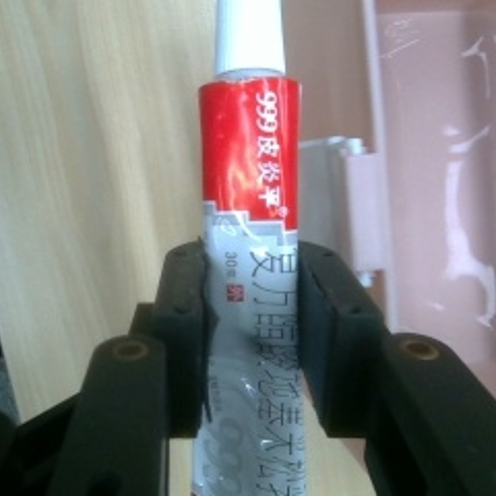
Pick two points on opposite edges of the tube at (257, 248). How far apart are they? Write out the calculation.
Physical size ≈ 1.6 cm
Edge pixels: (205, 248), (296, 248)
Size in the image = 296 − 205 = 91 px
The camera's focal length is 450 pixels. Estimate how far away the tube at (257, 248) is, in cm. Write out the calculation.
Depth = focal length × physical size ÷ size in the image = 450 × 1.6 ÷ 91 = 7.9 cm
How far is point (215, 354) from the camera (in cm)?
8.4
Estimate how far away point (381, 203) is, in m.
0.12
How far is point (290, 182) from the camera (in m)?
0.08
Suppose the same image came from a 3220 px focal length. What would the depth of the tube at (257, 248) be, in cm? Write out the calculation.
Depth = focal length × physical size ÷ size in the image = 3220 × 1.6 ÷ 91 = 56.6 cm
